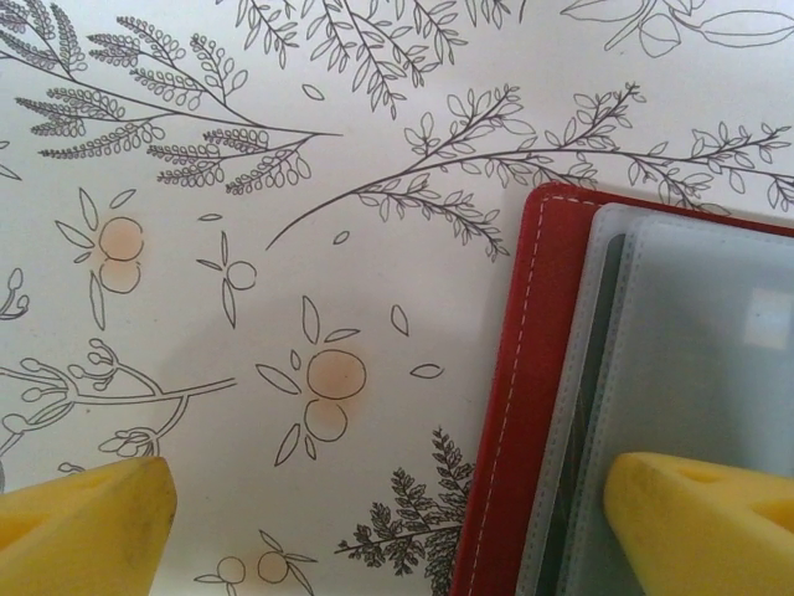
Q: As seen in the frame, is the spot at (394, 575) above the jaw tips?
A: no
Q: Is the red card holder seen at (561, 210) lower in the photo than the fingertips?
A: no
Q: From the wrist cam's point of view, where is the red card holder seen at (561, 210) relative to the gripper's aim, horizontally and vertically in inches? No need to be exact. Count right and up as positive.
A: (1, 2)
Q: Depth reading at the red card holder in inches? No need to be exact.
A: 4
